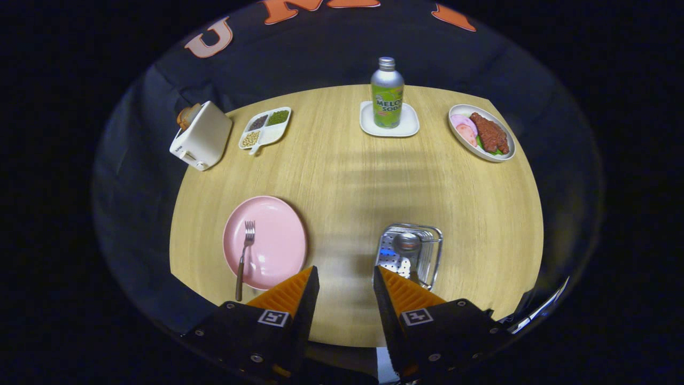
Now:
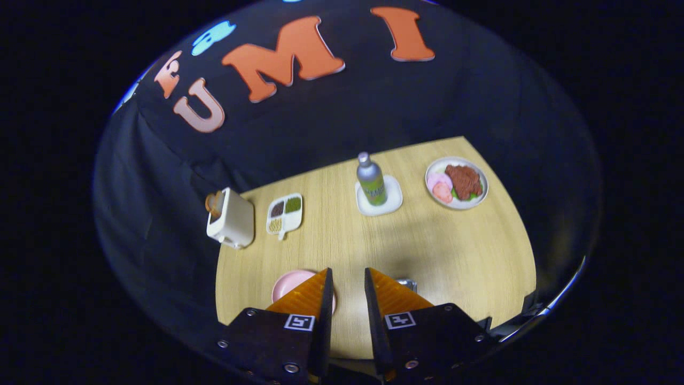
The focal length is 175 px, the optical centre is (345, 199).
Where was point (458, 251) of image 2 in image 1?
[477, 206]
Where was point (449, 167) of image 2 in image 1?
[475, 114]
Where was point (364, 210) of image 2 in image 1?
[368, 129]
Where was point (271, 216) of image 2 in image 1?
[248, 130]
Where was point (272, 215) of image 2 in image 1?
[250, 129]
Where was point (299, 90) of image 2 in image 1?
[322, 14]
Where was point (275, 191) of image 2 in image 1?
[262, 107]
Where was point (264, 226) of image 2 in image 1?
[238, 141]
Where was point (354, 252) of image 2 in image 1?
[345, 176]
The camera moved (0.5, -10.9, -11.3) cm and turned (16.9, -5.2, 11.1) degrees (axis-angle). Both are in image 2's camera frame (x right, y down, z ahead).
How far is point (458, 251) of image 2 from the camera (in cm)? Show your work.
Same point in image 1: (477, 206)
Lens distortion: too large to triangulate
Depth ≈ 35.2 cm
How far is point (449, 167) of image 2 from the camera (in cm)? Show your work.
Same point in image 1: (475, 114)
Lens distortion: too large to triangulate
Depth ≈ 45.6 cm
